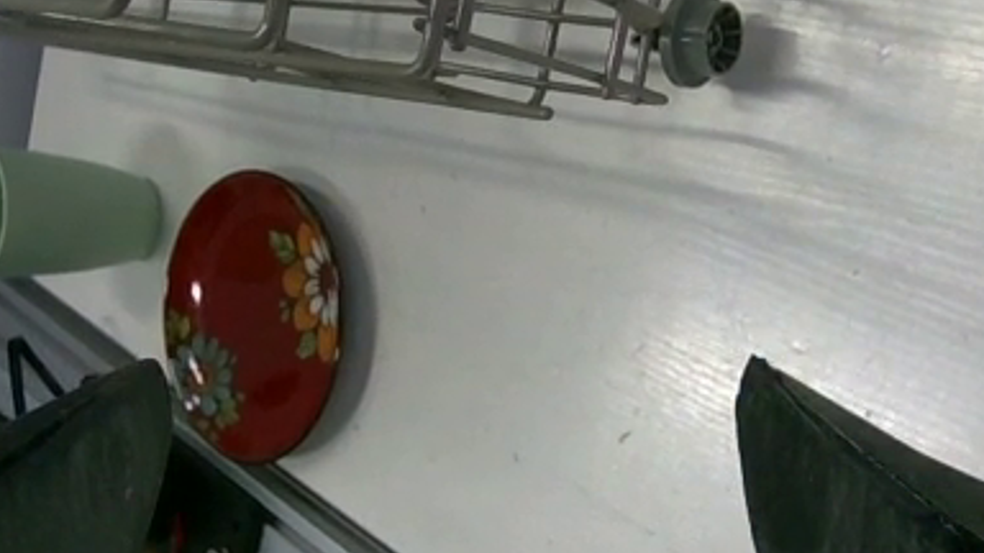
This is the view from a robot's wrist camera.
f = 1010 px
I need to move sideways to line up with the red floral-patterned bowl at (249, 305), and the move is 12.7cm left.
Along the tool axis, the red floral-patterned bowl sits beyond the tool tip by 25.8cm.
